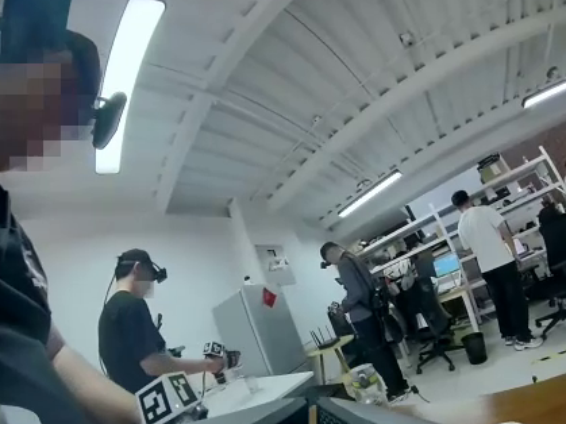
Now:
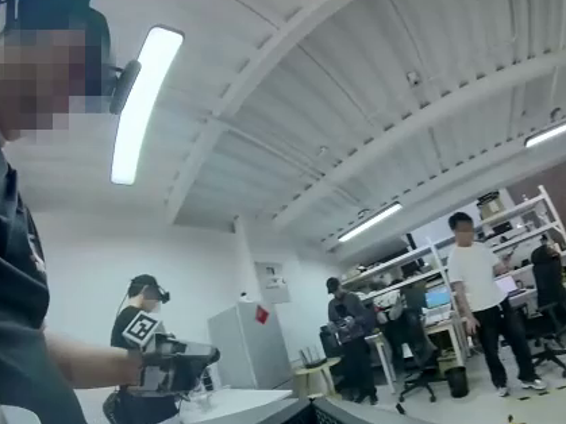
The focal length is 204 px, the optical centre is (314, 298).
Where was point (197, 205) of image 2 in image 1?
[189, 191]
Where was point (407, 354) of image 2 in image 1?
[422, 324]
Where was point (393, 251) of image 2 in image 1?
[395, 224]
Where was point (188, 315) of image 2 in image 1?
[191, 305]
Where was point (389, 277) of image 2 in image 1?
[393, 250]
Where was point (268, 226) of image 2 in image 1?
[264, 206]
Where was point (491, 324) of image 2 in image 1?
[506, 287]
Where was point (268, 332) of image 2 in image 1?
[277, 315]
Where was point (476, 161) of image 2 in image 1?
[473, 124]
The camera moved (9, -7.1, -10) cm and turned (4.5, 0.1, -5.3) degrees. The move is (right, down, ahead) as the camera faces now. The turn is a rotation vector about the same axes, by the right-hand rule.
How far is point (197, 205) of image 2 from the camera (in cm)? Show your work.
Match in image 1: (189, 191)
Lens distortion: too large to triangulate
Estimated depth ≈ 226.4 cm
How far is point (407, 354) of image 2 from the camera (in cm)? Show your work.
Match in image 1: (422, 324)
Lens distortion: too large to triangulate
Estimated depth ≈ 206.7 cm
